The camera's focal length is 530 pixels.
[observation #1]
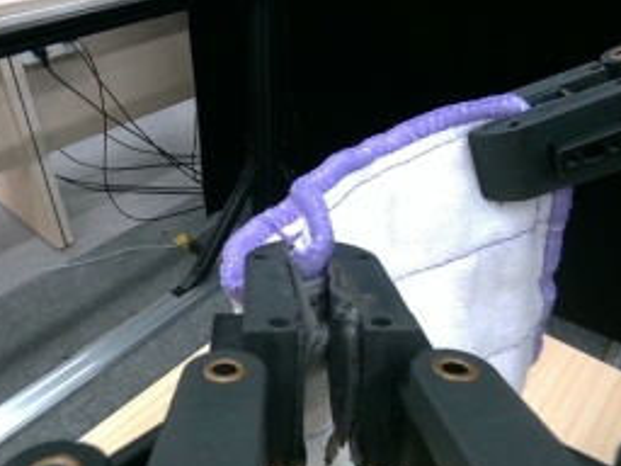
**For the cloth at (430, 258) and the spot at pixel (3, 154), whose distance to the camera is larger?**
spot at pixel (3, 154)

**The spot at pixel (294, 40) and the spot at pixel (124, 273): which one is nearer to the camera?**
spot at pixel (294, 40)

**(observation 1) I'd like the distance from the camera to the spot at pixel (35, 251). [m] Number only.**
1.58

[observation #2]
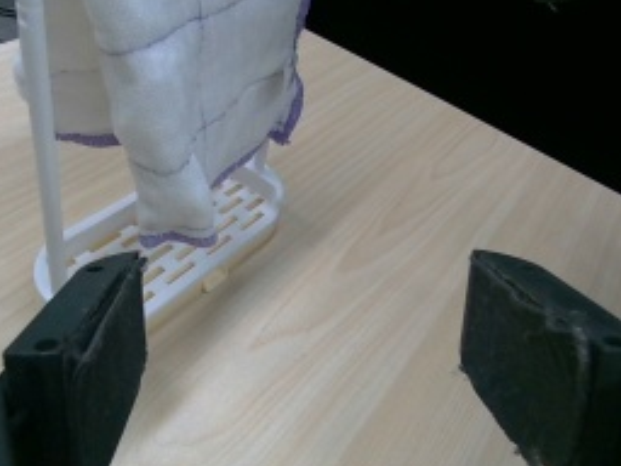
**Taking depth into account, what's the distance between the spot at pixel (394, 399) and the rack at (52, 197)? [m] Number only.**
0.20

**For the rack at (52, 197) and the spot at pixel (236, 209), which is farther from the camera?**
spot at pixel (236, 209)

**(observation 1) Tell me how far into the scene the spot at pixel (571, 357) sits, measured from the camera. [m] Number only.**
0.52

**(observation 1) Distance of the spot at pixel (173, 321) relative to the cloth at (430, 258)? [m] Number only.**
1.30

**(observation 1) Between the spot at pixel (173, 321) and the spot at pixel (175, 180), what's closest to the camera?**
spot at pixel (173, 321)

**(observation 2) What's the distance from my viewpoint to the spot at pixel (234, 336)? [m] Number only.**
0.28

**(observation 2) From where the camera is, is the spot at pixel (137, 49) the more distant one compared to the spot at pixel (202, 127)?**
No

